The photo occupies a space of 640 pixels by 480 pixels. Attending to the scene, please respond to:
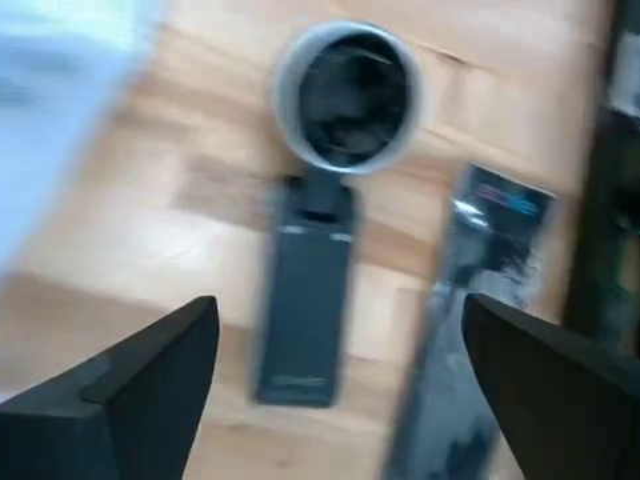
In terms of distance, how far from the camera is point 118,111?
0.200 metres

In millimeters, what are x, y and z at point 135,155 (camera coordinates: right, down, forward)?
(-87, -40, 200)

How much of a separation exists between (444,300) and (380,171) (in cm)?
7.7

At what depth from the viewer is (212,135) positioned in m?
0.211

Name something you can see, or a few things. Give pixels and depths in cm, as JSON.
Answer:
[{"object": "flat black stand", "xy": [307, 320], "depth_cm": 19.5}]

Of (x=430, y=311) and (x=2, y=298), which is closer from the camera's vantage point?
(x=2, y=298)

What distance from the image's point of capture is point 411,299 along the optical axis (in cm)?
23.0

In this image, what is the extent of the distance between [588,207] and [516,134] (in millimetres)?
58

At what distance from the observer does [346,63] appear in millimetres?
165

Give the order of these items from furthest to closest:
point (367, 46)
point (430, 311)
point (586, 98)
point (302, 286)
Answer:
point (586, 98) → point (430, 311) → point (302, 286) → point (367, 46)

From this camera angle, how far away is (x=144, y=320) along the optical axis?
0.194 m

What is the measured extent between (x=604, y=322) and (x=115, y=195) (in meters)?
0.259

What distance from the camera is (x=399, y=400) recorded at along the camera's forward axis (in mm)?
222

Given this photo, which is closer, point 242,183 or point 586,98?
point 242,183

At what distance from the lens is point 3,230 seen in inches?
7.20

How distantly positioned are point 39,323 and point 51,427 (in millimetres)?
167

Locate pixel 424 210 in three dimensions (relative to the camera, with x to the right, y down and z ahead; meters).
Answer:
(0.056, -0.016, 0.237)

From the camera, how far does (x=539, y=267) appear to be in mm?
252
